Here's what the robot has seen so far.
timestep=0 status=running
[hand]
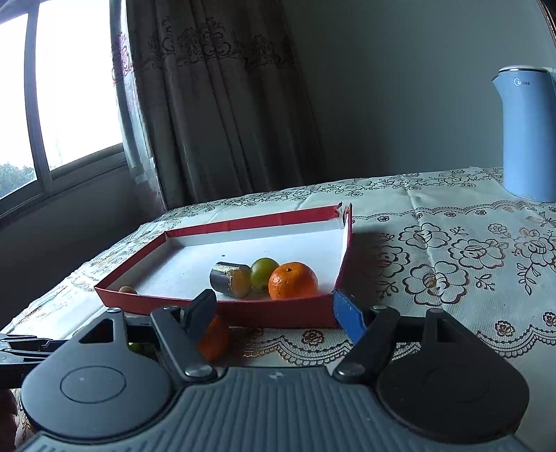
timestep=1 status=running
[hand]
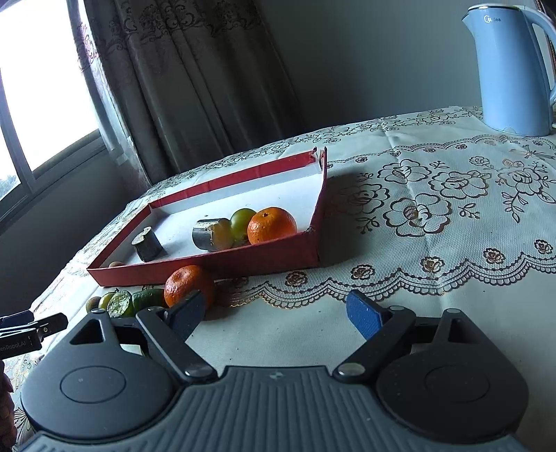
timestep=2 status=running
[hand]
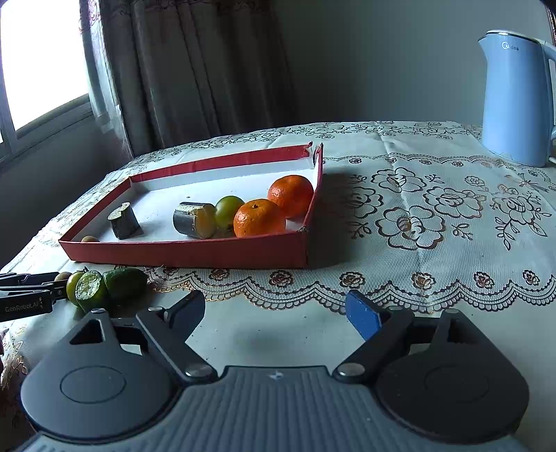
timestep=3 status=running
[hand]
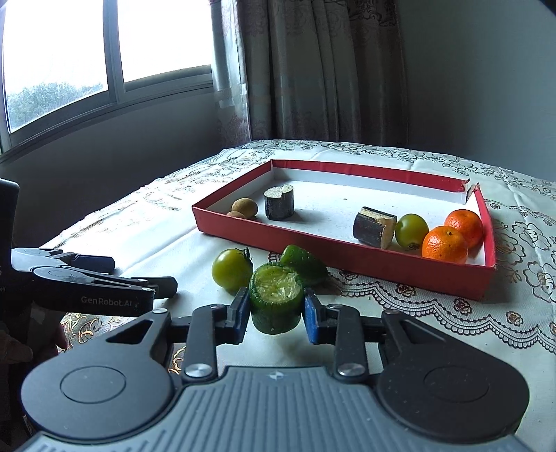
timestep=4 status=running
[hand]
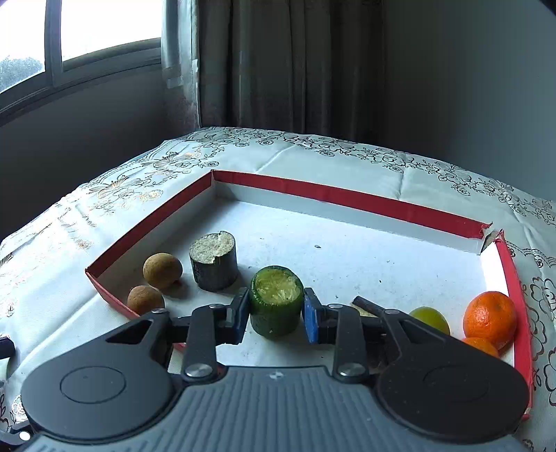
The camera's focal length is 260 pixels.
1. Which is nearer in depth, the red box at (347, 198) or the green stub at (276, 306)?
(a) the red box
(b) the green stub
(b)
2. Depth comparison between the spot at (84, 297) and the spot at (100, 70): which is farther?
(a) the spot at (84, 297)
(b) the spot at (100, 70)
(b)
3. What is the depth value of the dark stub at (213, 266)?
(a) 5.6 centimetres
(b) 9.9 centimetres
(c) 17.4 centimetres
(c)
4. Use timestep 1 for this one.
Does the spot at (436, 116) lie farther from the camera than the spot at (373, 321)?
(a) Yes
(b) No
(a)
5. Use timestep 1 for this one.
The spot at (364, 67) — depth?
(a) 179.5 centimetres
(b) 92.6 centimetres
(b)
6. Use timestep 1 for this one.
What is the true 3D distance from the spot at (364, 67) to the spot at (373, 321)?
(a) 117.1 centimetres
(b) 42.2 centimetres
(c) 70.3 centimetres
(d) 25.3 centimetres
(a)
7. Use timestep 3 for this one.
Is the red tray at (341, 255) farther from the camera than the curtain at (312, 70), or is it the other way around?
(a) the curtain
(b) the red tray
(a)
